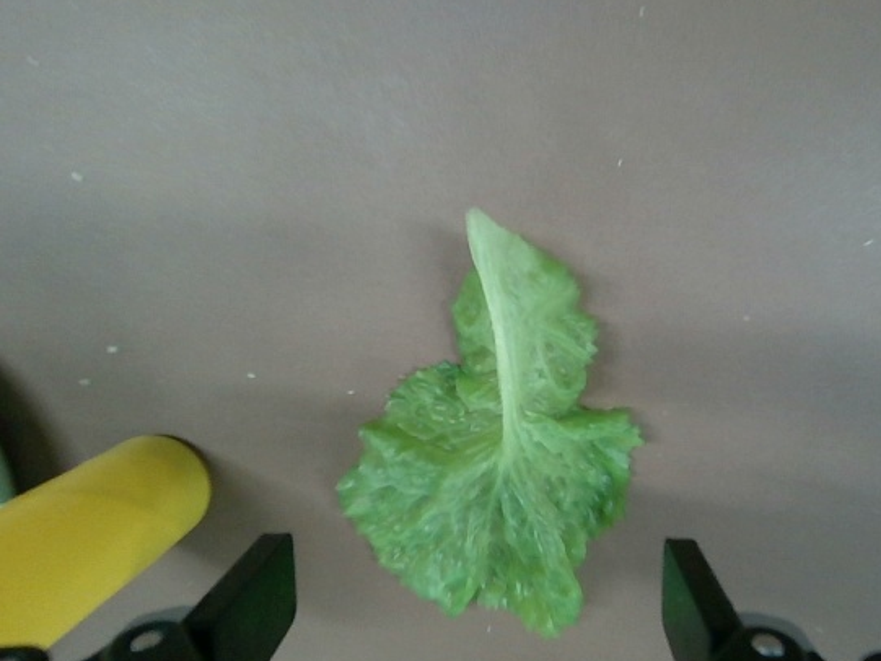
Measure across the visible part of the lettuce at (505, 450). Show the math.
True size ≈ 14.3 cm
Endpoints: (430, 600), (581, 300)
Apparent size = sqrt((581 - 430)^2 + (600 - 300)^2) = 336 px
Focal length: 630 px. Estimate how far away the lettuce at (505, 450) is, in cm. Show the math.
Depth = focal length * true size / apparent size = 630 * 14.3 / 336 = 26.8 cm
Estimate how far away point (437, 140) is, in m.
0.248
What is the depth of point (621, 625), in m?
0.278
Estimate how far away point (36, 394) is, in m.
0.272
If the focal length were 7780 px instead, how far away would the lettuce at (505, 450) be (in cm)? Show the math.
Depth = focal length * true size / apparent size = 7780 * 14.3 / 336 = 331.1 cm
